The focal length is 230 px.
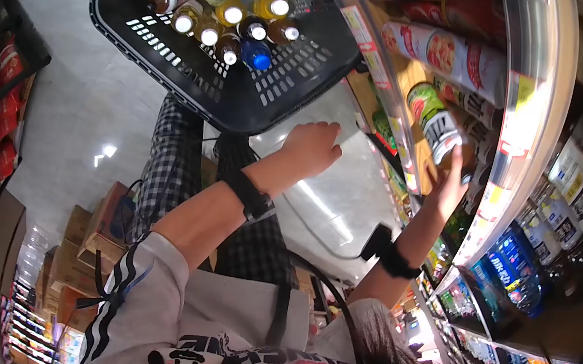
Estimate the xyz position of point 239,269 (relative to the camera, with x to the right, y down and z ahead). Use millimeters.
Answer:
(-104, 177, 421)

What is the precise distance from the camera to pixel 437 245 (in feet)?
2.587

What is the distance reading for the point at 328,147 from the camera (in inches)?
11.97

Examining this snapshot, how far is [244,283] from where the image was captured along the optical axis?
13.75 inches

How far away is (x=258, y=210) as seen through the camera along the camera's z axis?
257mm

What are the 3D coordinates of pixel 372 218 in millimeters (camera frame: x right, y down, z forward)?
(637, 291, 1668)

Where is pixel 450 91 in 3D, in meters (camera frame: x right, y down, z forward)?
(0.331, -0.185, 0.351)

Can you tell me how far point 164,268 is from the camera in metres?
0.178

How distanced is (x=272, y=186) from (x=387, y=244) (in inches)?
9.06

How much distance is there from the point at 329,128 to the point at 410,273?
0.881ft

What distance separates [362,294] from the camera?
326mm

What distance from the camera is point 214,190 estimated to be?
0.779 ft

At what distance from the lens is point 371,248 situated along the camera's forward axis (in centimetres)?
35.1

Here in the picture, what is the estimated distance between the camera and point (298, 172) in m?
0.271
